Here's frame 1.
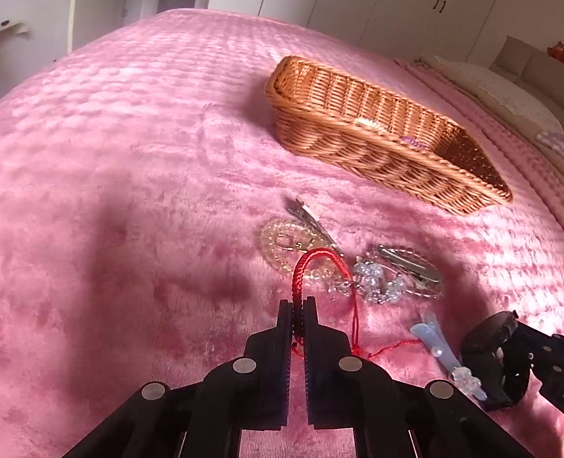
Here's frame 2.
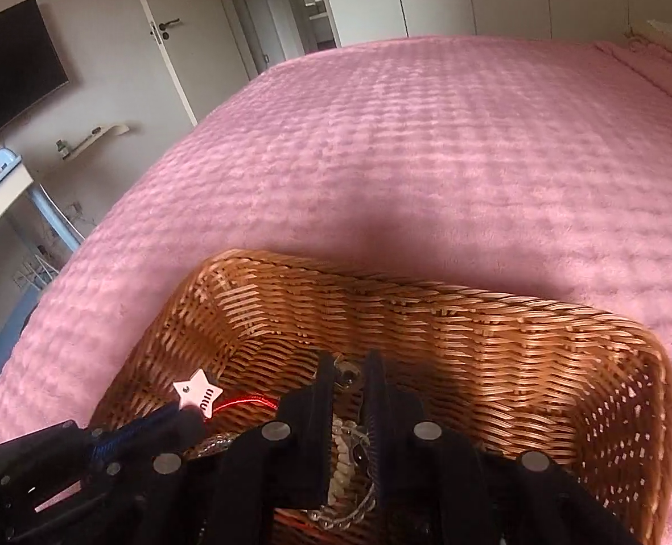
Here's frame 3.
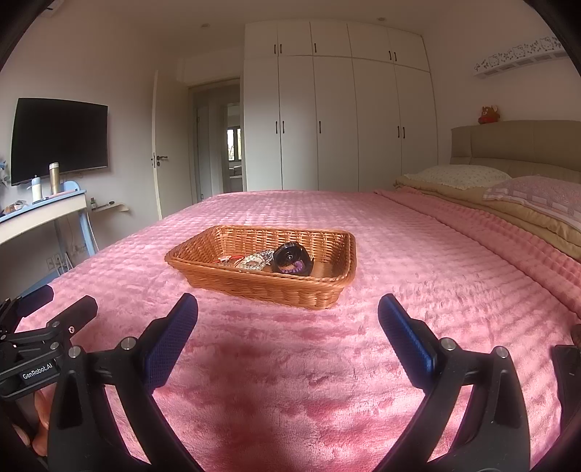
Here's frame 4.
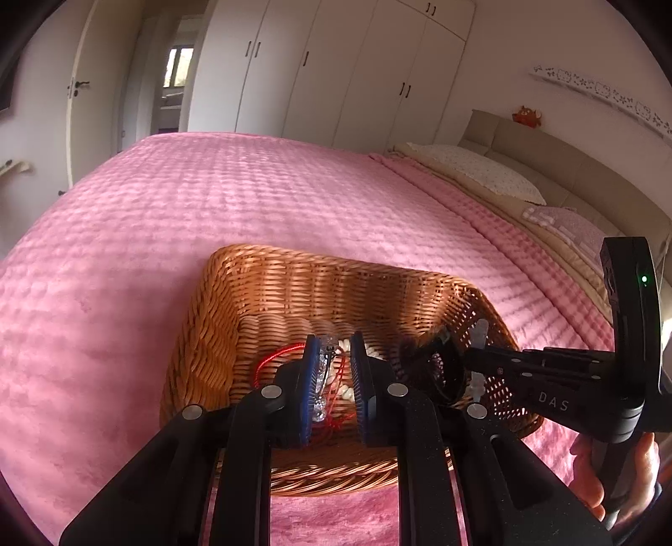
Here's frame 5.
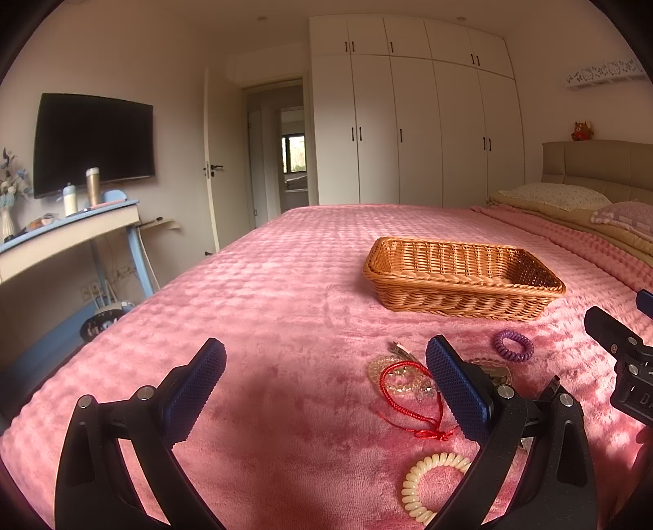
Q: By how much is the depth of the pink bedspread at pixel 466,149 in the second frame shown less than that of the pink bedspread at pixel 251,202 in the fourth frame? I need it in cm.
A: 6.1 centimetres
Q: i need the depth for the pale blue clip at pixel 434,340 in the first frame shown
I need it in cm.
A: around 15.9 centimetres
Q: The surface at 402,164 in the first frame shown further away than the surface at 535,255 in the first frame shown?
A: no
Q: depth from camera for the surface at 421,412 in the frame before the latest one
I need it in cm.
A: around 6.7 centimetres
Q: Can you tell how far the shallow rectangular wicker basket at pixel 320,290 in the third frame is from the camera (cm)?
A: around 25.3 centimetres
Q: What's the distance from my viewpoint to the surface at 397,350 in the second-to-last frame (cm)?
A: around 22.0 centimetres
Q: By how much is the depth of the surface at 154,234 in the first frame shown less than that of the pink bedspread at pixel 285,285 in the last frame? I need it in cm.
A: 24.5 centimetres
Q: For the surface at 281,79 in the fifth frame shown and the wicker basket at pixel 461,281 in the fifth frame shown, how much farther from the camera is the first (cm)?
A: around 193.3 centimetres
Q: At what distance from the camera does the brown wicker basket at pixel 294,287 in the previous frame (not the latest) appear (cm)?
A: around 23.7 centimetres
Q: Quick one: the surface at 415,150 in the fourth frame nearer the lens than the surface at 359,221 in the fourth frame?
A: no
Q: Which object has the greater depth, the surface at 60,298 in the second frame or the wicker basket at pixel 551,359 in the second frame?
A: the surface at 60,298 in the second frame
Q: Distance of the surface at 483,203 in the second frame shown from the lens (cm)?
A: around 29.3 centimetres
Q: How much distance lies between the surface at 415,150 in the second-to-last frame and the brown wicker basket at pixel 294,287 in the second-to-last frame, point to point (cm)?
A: around 133.7 centimetres
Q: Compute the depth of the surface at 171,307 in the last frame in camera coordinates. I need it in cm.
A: around 34.6 centimetres
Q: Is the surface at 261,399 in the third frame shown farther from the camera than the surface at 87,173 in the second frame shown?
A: no
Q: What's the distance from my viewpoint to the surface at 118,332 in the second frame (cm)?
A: around 29.7 centimetres
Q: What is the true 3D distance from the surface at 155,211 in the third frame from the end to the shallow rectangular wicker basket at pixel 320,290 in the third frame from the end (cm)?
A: around 236.3 centimetres
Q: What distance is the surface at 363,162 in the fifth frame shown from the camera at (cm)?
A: around 199.9 centimetres
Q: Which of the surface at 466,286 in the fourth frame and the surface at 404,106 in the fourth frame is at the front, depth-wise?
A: the surface at 466,286 in the fourth frame
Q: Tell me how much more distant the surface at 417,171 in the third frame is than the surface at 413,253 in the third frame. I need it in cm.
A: around 159.6 centimetres
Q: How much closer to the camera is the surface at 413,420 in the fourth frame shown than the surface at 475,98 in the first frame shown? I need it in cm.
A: 92.2 centimetres
